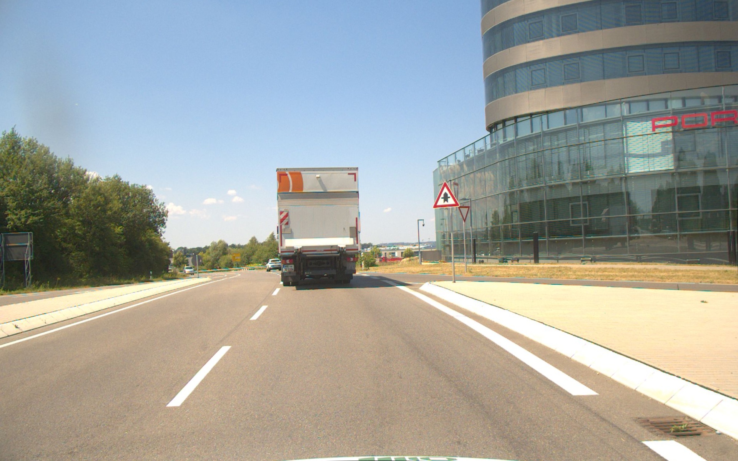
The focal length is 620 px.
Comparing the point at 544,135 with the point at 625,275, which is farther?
the point at 544,135

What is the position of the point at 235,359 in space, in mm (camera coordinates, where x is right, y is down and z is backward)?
(-1761, 1605, -7848)

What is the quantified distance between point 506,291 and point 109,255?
6134 cm

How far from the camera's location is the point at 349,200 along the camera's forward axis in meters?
19.0

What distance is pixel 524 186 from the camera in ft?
139

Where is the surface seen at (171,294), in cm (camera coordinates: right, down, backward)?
(-677, 215, -2063)

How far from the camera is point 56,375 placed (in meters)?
7.15

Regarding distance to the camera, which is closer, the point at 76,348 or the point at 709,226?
the point at 76,348

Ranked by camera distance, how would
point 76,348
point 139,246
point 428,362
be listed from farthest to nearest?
point 139,246, point 76,348, point 428,362

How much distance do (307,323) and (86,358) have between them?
3904 mm

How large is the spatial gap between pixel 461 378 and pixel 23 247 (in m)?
45.0

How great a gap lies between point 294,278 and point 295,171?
3927 mm

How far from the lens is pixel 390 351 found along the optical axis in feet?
27.1

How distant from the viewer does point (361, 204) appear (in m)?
19.0

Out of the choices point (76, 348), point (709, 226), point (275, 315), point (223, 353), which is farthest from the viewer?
point (709, 226)

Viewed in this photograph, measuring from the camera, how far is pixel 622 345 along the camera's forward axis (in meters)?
7.38

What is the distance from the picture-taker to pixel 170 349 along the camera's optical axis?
877cm

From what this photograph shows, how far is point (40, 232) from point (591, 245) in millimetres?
42631

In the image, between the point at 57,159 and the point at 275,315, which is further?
the point at 57,159

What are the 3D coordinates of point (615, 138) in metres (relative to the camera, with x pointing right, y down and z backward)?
(13.97, -4.88, -36.05)

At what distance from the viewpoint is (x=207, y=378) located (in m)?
6.79

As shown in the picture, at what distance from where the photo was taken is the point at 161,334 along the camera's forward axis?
10450mm

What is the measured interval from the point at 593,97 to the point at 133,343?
42571 mm
